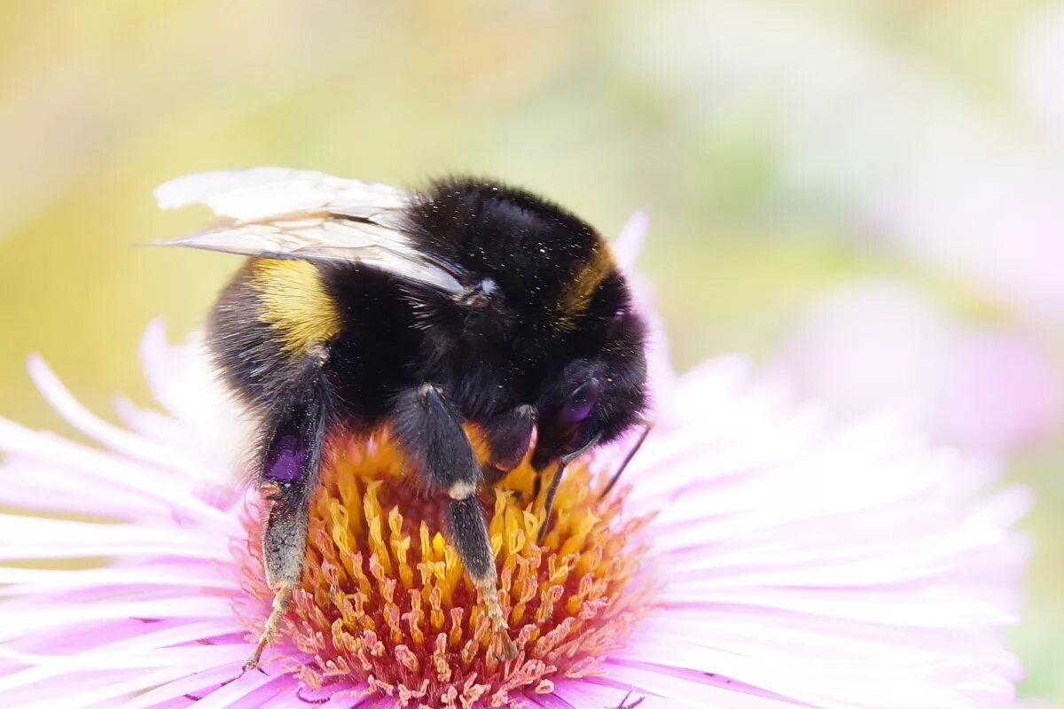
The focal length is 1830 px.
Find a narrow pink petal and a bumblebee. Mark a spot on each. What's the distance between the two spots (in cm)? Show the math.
Narrow pink petal: at (106, 428), depth ≈ 6.4 cm
Bumblebee: at (415, 342), depth ≈ 5.2 cm
Gap across the image ≈ 1.2 cm
Depth gap = 6.4 - 5.2 = 1.2 cm
Distance = √(gap across the image² + depth gap²) = √(1.2² + 1.2²) = 1.7 cm
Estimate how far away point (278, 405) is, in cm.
5.3
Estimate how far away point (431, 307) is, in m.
0.051
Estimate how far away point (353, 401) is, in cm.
5.3
